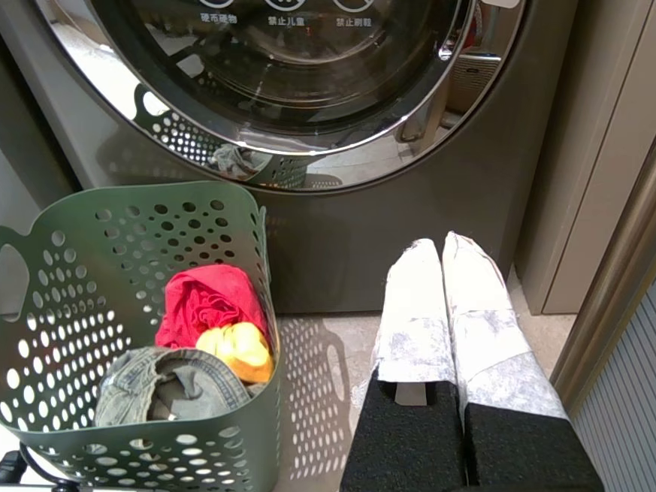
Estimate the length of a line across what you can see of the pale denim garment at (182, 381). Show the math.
Actual size ≈ 17.8 cm
Edges: (99, 388), (237, 378)
Size in the image = sqrt((237 - 99)^2 + (388 - 378)^2) = 138 px
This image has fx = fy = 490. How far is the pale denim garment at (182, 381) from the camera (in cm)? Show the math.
Distance from the camera = focal length * actual size / size in the image = 490 * 17.8 / 138 = 63.2 cm
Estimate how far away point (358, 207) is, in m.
0.706
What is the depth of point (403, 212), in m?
0.721
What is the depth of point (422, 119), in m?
0.608
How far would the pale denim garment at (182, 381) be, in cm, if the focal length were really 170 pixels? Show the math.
Distance from the camera = focal length * actual size / size in the image = 170 * 17.8 / 138 = 21.9 cm
